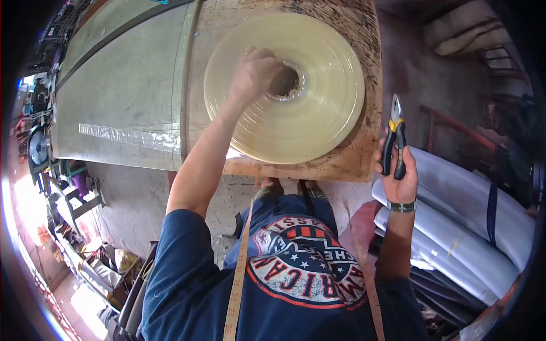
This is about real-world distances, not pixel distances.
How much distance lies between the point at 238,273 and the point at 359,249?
213 millimetres

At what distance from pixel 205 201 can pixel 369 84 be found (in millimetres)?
498

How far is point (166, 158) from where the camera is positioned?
1.521 ft

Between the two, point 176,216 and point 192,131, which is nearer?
point 176,216

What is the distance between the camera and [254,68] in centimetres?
29.8

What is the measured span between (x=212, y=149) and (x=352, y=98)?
1.076ft

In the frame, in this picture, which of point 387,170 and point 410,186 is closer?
point 410,186

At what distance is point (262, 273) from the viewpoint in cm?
22.0

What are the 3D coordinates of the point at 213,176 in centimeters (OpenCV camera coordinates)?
(-11.9, 1.7, 32.0)

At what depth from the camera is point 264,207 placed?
584 millimetres

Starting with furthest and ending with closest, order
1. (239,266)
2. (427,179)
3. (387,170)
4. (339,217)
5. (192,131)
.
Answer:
(339,217) > (427,179) > (192,131) > (387,170) > (239,266)

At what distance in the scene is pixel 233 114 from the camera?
0.318 metres

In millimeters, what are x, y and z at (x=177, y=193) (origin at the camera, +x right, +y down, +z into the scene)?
(-172, 45, 267)

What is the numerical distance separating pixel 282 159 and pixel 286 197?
11.01 inches

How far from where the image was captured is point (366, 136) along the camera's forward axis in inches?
17.04

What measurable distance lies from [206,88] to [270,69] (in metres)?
0.170

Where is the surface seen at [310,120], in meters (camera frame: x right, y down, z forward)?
(0.078, -0.106, 0.378)

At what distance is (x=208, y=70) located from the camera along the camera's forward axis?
0.360 meters

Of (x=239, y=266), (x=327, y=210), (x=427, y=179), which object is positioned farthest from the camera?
(x=427, y=179)

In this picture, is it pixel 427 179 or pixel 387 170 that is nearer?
pixel 387 170

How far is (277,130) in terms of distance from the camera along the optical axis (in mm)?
391

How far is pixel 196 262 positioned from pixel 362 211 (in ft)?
4.923

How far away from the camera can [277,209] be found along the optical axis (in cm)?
56.9
